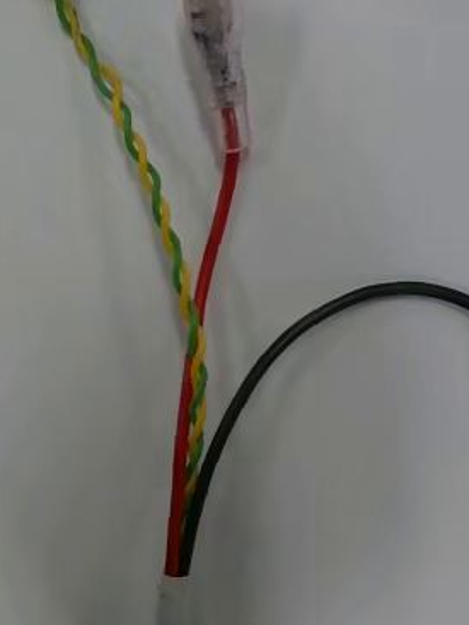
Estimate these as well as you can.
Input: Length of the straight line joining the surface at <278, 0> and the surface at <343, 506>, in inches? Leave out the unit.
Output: 3.0
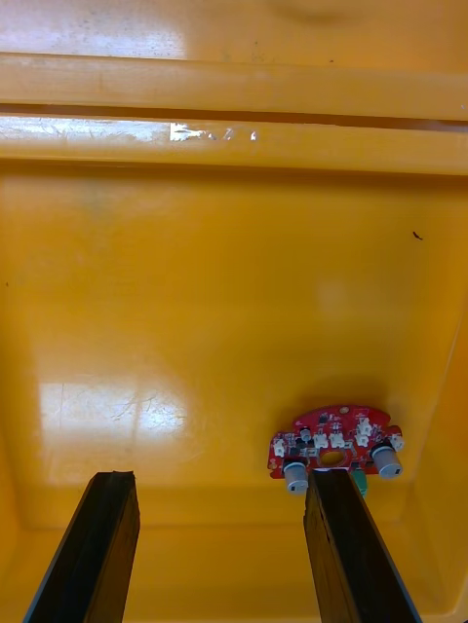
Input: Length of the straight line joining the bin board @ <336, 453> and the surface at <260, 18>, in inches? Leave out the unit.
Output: 10.4
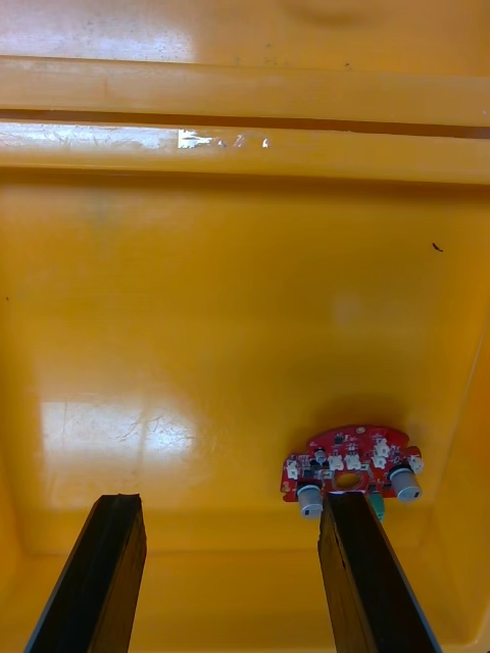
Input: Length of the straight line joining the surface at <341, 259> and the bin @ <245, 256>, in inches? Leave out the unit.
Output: 2.1
